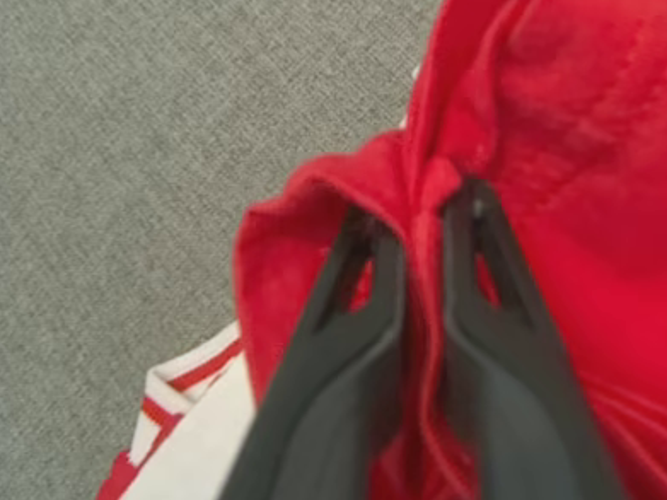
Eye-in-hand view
Of the two, the point at (328,389) and the point at (96,215), the one nearest the camera is the point at (328,389).
The point at (367,67) lies at a distance from the point at (130,360) of about 3.2 in.
The distance from the point at (197,436) to the point at (21,434) is 2.4 in.
The image puts the point at (197,436) at a depth of 6.2 in.
Looking at the point at (531,391) and the point at (21,434), what sits nearer the lens is the point at (531,391).
Relative to the camera, the point at (130,360) sits at a depth of 7.5 in.
Seen from the camera, the point at (367,67) lies at a depth of 7.3 in.
